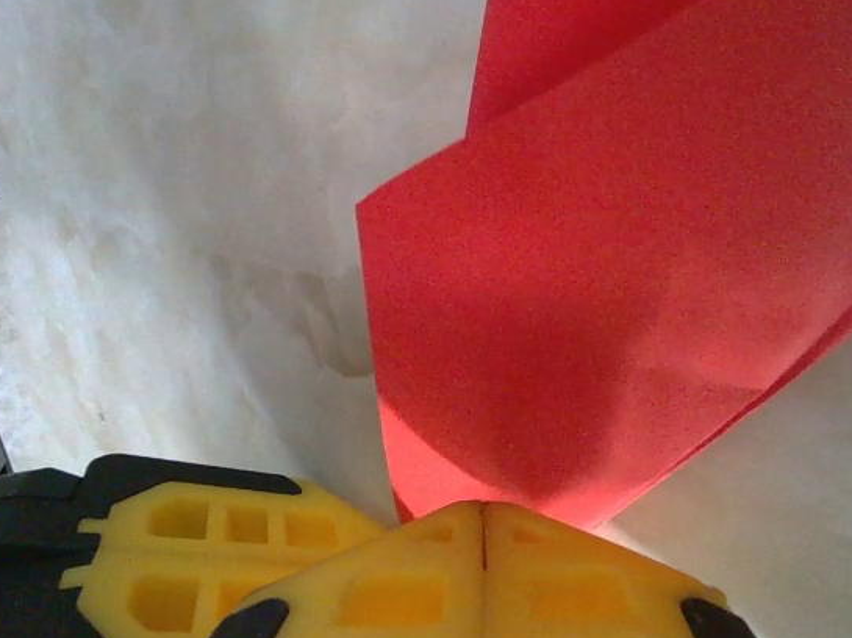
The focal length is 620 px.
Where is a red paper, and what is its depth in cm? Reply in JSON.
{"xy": [599, 275], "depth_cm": 8.2}
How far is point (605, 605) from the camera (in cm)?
7.0
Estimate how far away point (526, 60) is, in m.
0.085
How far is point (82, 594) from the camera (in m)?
0.091
